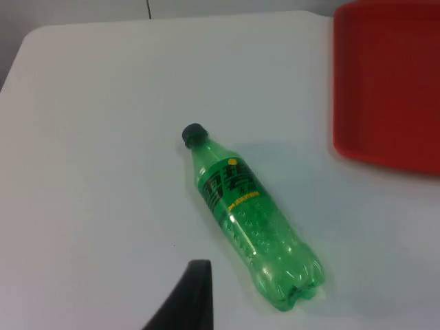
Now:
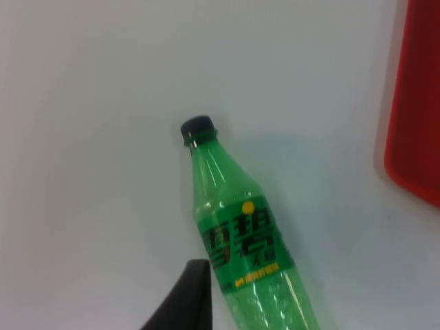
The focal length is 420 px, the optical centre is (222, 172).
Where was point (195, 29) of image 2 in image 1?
[187, 89]
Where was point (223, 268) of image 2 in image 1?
[218, 203]
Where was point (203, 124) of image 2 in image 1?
[195, 127]
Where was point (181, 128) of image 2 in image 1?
[182, 136]
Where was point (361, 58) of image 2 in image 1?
[306, 92]
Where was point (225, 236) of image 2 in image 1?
[218, 181]
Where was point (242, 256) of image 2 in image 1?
[231, 189]
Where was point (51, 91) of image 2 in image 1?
[87, 131]
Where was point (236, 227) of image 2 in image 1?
[225, 173]
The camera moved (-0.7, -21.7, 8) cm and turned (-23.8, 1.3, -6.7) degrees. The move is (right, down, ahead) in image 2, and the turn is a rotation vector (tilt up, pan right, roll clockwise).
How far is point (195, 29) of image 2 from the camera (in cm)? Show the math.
Same point in image 1: (187, 89)
Lens distortion: small
With the camera's turn undone = (187, 89) rotated by (23.8, -1.3, 6.7) degrees = (193, -127)
Shift in y = -127 − 29 = -156 px
Pixels from centre = -127 − 172 = -299 px
Depth = (focal length × move down − pixels from centre × move ahead) / shift = (420 × (-21.7) − (-299) × 8) / (-156) = (-9114 − (-2392)) / (-156) = -6722 / (-156) = 43.1 cm
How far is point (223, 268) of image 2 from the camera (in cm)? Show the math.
Same point in image 1: (218, 203)
Lens distortion: small
With the camera's turn undone = (218, 203) rotated by (23.8, -1.3, 6.7) degrees = (215, 22)
Shift in y = 22 − 268 = -246 px
Pixels from centre = 22 − 172 = -150 px
Depth = (focal length × move down − pixels from centre × move ahead) / shift = (420 × (-21.7) − (-150) × 8) / (-246) = (-9114 − (-1200)) / (-246) = -7914 / (-246) = 32.2 cm
